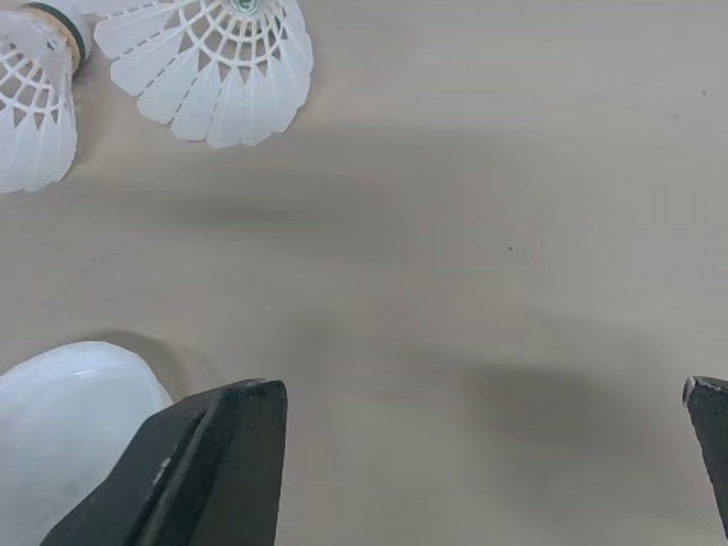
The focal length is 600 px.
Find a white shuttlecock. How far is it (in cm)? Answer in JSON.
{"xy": [11, 62], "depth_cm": 19.2}
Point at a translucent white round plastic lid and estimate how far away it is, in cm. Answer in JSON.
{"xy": [44, 434], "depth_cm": 14.1}
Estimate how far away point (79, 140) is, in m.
0.19
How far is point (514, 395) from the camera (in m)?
0.12
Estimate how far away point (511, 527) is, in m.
0.11
